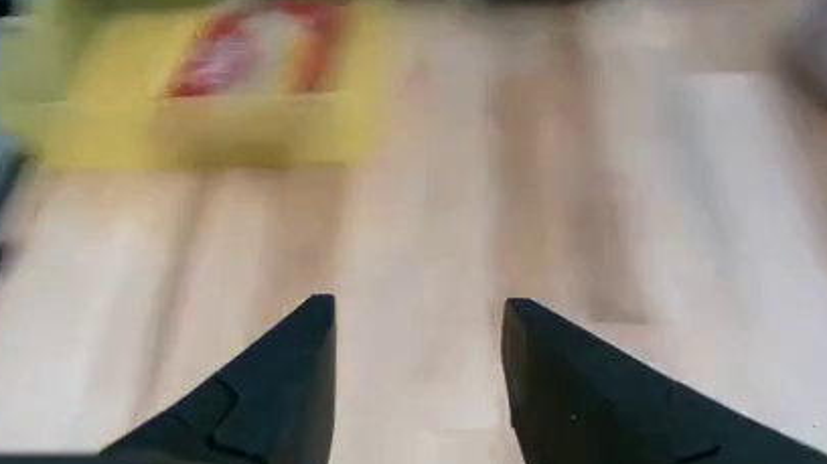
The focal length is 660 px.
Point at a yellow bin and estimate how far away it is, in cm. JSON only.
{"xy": [59, 110], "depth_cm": 41.1}
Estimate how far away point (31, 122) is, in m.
0.421
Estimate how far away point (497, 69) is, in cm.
46.3
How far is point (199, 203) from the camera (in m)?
0.425
